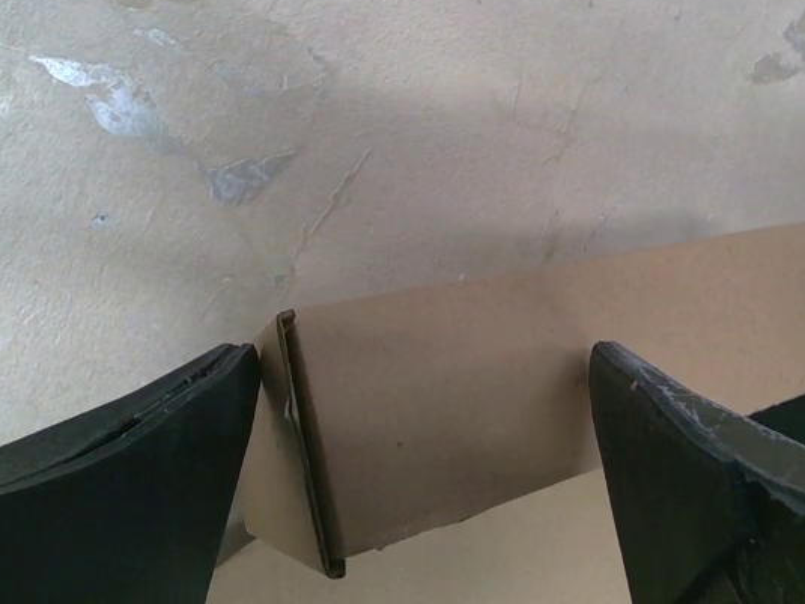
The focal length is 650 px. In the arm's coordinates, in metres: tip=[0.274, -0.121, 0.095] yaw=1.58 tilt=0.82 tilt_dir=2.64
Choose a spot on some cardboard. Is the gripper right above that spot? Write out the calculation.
Cardboard: pixel (425, 419)
Spot straight below the gripper: (421, 358)
Error right in the image: about -0.005 m
Error up in the image: about -0.008 m
Image right, in the arm's axes = (cos(yaw), sin(yaw)) = (cos(1.58), sin(1.58)) = (-0.009, 1.000)
Image up, in the arm's axes = (-sin(yaw), cos(yaw)) = (-1.000, -0.009)
Move = error right * image right + error up * image up = -0.005 * (-0.009, 1.000) + (-0.008) * (-1.000, -0.009) = (0.008, -0.005) m
Target = tip + move = (0.274, -0.121) + (0.008, -0.005) = (0.282, -0.126) m
Distance to move = sqrt(0.008^2 + (-0.005)^2) = 0.009 m
Lined up (within 0.02 m)? 0.009 < 0.02, so yes
